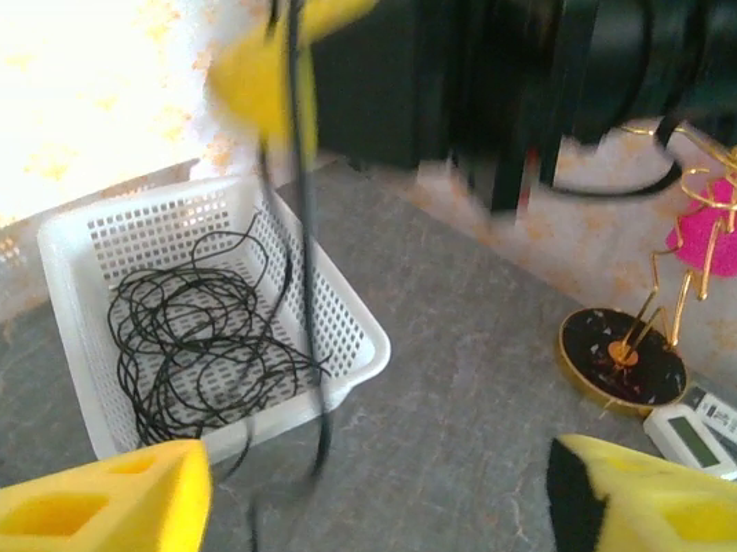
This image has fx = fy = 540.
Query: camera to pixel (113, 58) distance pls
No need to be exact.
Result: It's roughly 57 cm from the lens.
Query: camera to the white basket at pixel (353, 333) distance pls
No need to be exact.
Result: It's roughly 55 cm from the lens.
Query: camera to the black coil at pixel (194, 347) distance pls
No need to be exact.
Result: It's roughly 60 cm from the lens.
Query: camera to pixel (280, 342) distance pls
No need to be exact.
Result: It's roughly 62 cm from the lens.
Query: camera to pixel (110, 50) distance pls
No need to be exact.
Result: It's roughly 56 cm from the lens.
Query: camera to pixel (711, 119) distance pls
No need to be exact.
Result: It's roughly 19 cm from the lens.
